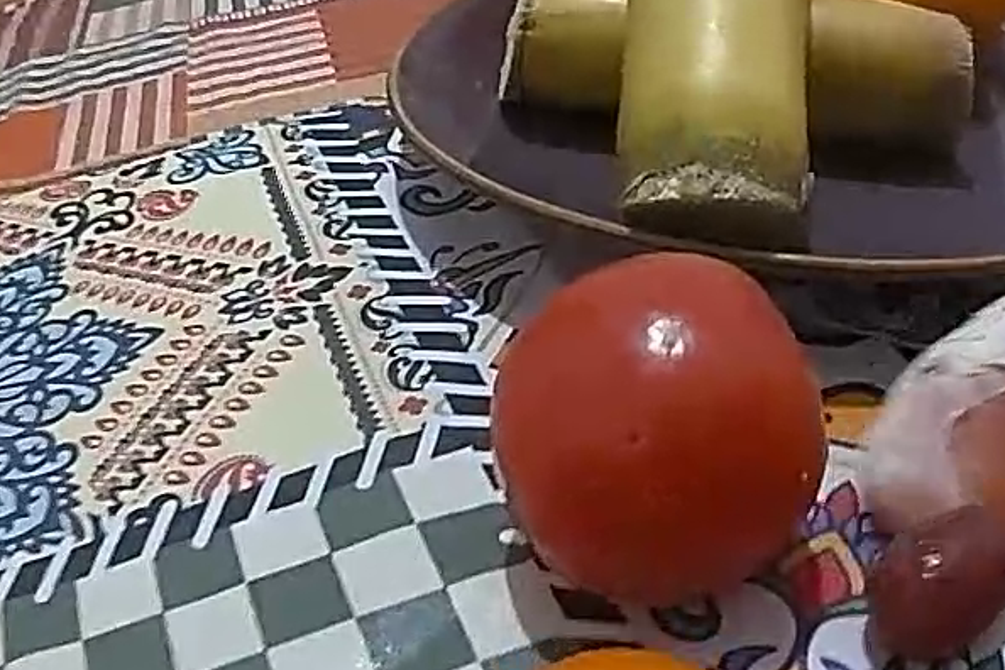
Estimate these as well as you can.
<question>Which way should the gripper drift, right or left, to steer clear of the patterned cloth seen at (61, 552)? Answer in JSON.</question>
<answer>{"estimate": "right"}</answer>
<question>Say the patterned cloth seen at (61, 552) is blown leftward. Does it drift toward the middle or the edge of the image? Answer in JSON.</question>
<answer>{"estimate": "the edge"}</answer>
